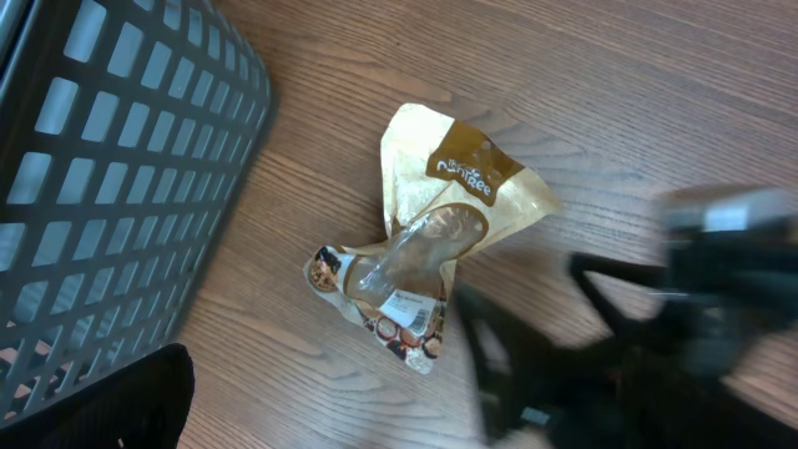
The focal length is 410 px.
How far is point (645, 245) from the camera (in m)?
0.360
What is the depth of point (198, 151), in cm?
31.4
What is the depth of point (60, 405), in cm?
6.6
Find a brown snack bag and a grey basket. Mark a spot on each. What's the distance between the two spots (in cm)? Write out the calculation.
Brown snack bag: at (464, 197), depth: about 32.6 cm
Grey basket: at (140, 99), depth: about 23.6 cm
Gap across the image: about 21.1 cm
Depth gap = 32.6 - 23.6 = 9.0 cm
Distance = sqrt(gap across the image^2 + depth gap^2) = sqrt(21.1^2 + 9.0^2) = 22.9 cm
